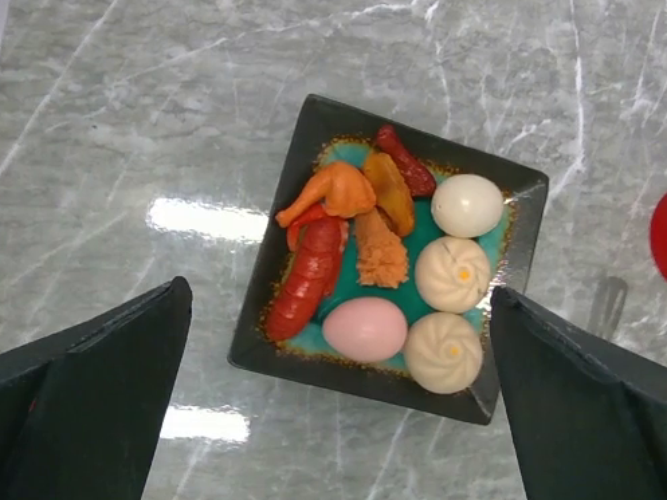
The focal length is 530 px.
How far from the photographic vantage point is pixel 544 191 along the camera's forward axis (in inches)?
16.27

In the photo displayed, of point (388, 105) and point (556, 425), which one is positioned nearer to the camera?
point (556, 425)

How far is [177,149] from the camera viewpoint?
1.329 ft

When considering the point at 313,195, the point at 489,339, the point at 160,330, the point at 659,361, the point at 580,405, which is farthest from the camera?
the point at 659,361

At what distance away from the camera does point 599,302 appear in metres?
0.441

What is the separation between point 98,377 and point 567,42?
1.564 feet

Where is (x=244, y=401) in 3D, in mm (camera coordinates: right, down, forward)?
(-66, 114, 404)

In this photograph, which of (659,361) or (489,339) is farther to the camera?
(659,361)

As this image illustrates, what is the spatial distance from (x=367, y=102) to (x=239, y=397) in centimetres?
25.3

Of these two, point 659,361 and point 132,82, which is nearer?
point 132,82

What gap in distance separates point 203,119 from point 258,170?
5.8 centimetres

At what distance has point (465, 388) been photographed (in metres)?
0.405

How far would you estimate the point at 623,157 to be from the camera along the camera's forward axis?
0.450 meters

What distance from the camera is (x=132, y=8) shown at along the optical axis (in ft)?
1.330

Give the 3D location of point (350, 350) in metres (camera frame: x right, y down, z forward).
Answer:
(0.013, 0.070, 0.370)

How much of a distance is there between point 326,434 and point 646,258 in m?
0.315

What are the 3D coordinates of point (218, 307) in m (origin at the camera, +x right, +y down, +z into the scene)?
(-0.087, 0.043, 0.404)

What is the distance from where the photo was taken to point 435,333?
37.9 cm

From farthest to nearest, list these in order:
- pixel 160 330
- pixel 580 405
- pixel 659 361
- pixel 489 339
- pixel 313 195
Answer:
1. pixel 659 361
2. pixel 489 339
3. pixel 313 195
4. pixel 160 330
5. pixel 580 405

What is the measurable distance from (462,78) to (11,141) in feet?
1.162

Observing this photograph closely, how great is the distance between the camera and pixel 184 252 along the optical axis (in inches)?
15.86

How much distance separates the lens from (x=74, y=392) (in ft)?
0.308

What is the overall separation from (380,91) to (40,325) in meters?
0.312
